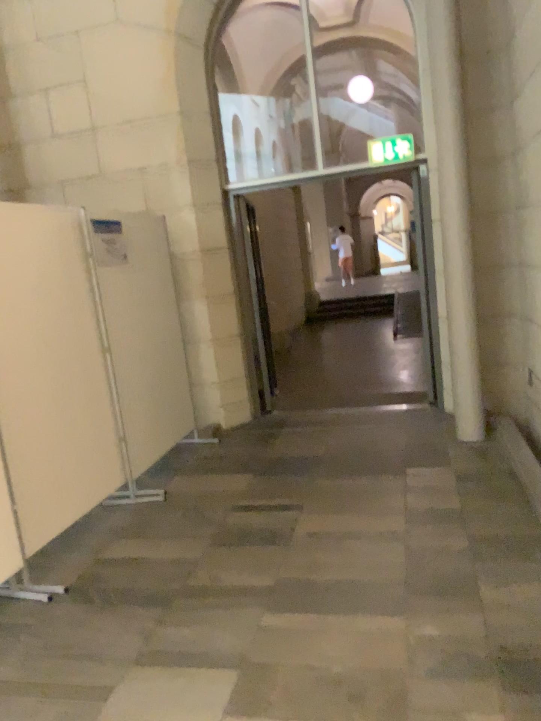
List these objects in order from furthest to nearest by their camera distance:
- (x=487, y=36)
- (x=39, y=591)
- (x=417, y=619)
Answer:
(x=487, y=36)
(x=39, y=591)
(x=417, y=619)

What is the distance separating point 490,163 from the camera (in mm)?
4555

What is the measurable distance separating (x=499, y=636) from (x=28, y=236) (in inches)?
115

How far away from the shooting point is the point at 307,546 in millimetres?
3061

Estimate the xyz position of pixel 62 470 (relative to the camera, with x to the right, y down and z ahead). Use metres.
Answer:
(-1.18, 0.63, 3.32)

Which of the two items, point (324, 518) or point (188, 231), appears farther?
point (188, 231)

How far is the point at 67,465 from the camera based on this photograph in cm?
338

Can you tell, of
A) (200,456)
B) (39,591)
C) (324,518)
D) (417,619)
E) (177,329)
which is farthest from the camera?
(177,329)

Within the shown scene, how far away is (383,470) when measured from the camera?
13.1ft

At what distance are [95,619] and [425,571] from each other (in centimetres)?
149

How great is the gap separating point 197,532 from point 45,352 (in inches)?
52.1

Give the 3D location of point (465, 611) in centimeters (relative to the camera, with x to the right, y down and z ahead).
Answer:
(78, 102, 238)

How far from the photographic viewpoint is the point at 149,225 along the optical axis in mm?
4602

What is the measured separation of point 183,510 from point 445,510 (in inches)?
62.3

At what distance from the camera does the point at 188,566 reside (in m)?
3.00

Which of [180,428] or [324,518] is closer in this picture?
[324,518]

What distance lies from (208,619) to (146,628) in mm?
265

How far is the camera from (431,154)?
4.13 meters

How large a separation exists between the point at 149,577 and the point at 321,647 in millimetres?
1035

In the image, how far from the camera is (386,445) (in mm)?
4457

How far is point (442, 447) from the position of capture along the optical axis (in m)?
4.28

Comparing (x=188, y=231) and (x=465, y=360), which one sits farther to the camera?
(x=188, y=231)

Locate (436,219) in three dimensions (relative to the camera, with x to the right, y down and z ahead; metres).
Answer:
(1.18, -0.99, 4.21)
